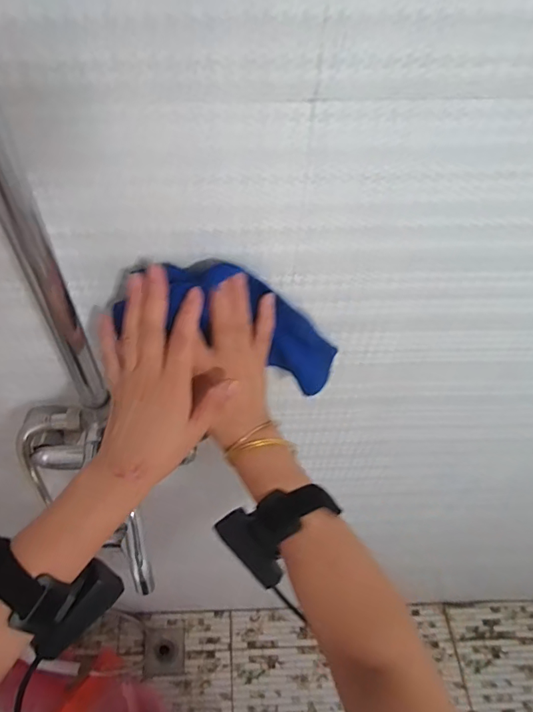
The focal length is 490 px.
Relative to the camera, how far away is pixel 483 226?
37.0cm

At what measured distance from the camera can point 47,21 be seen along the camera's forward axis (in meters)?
0.246

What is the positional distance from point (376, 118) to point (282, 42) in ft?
0.234

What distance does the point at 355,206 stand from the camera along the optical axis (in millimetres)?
345

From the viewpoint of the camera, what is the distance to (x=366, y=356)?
0.481 m

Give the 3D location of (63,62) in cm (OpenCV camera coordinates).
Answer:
(-10.8, -15.6, 26.2)

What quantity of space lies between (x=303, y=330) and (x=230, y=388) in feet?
0.336

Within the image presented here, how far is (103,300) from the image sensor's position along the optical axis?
39.9cm

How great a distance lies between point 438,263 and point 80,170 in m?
0.271

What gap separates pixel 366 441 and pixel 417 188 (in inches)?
14.20

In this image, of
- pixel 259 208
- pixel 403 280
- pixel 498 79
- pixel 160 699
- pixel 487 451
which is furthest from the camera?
pixel 160 699

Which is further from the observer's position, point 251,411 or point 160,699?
point 160,699

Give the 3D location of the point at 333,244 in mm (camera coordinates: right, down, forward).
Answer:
(49, -82, 371)

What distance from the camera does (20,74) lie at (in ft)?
0.865

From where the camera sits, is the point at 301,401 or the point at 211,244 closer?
the point at 211,244

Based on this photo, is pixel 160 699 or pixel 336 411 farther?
pixel 160 699

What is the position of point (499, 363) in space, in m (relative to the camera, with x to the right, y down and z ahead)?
(0.234, 0.008, 0.506)

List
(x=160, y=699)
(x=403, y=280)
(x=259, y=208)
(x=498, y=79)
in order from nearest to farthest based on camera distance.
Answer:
(x=498, y=79)
(x=259, y=208)
(x=403, y=280)
(x=160, y=699)

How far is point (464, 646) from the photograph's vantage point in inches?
50.26

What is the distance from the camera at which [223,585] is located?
4.363 ft

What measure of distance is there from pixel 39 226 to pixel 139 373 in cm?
11.6

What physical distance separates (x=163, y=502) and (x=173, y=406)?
108.8cm

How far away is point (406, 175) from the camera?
332mm
